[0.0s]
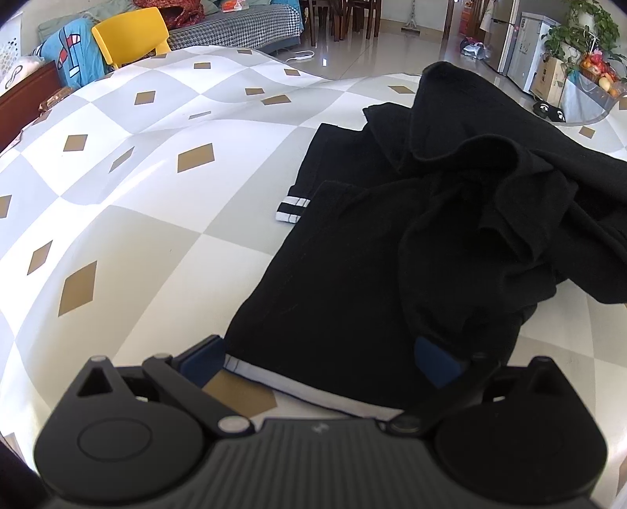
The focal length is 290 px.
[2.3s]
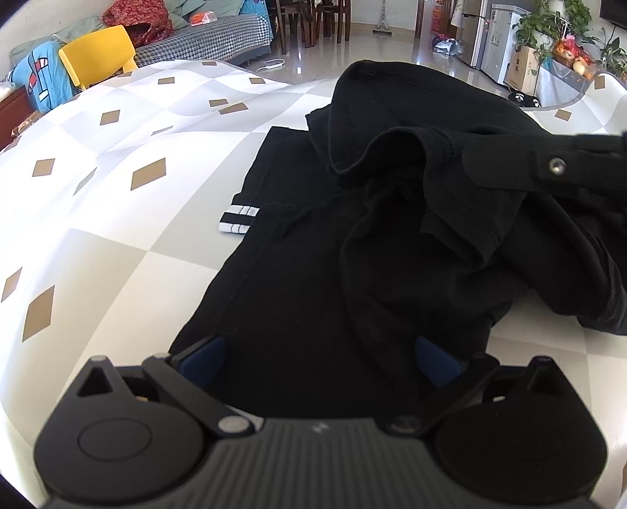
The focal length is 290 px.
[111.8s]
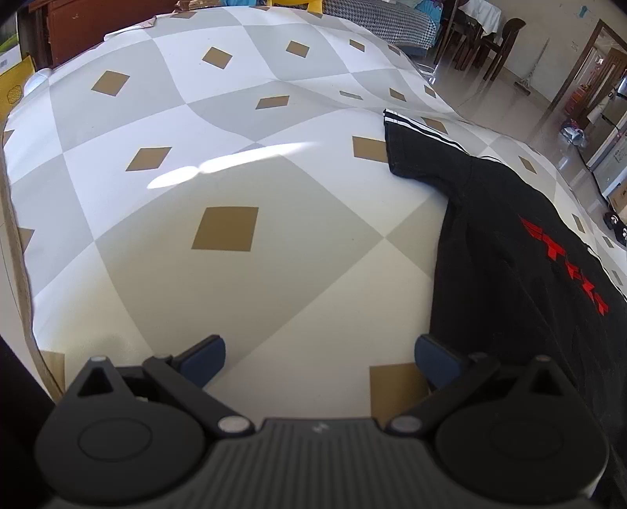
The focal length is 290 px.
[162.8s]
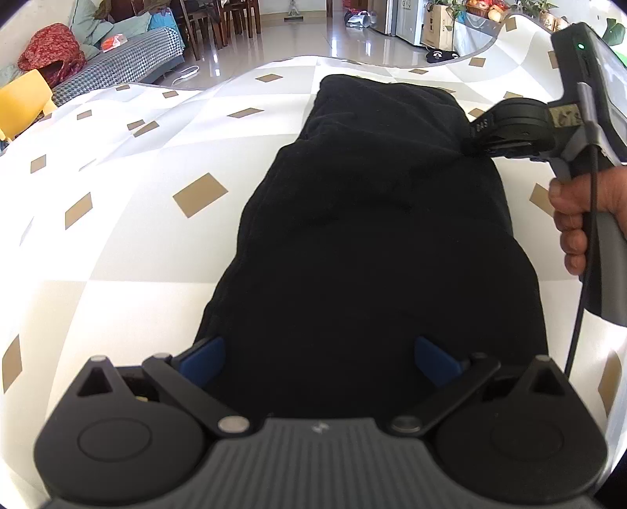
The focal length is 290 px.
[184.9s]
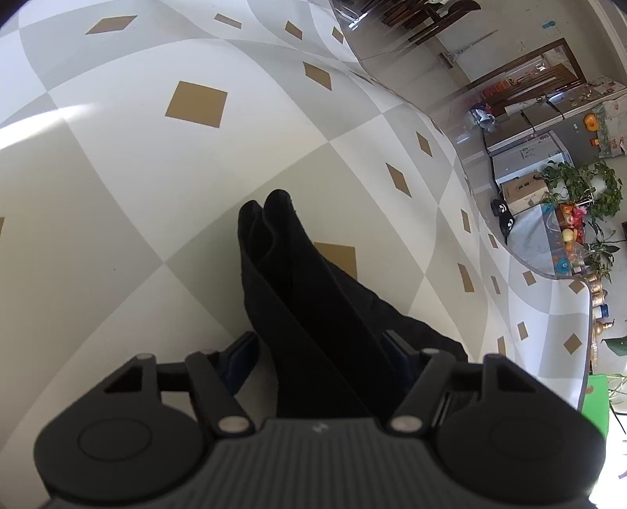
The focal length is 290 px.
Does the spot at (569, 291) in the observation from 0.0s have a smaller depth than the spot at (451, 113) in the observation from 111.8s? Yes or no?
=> Yes
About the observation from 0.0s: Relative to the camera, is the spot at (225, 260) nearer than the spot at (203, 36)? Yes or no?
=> Yes
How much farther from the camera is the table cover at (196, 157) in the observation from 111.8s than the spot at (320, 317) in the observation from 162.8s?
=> 125 millimetres
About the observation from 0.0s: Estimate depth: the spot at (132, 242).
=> 219 millimetres
